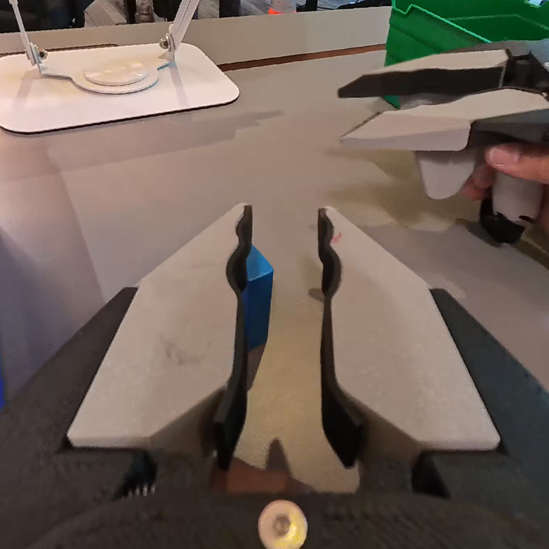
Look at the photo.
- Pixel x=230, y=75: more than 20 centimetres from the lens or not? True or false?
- True.
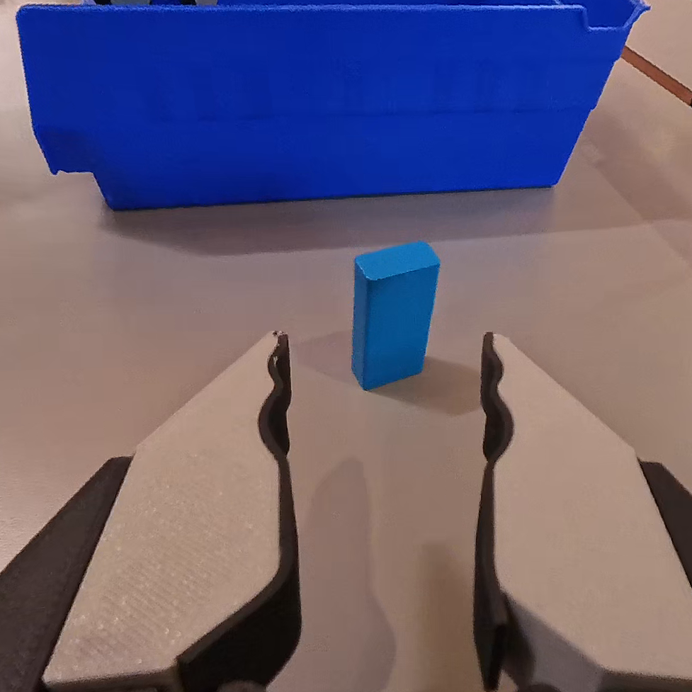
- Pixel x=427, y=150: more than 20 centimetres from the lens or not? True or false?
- True.
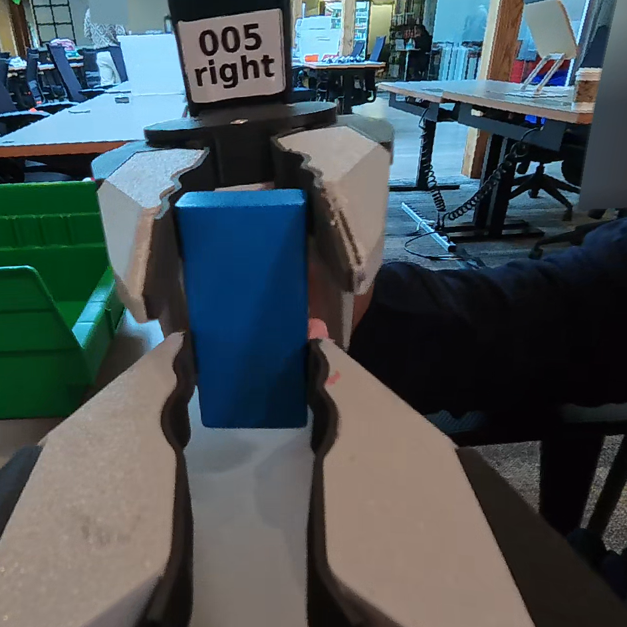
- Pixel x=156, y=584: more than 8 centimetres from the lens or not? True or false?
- False.
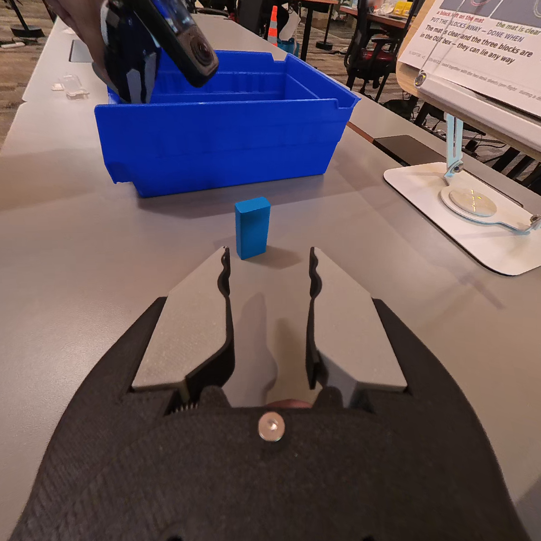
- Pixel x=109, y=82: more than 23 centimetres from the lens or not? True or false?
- True.
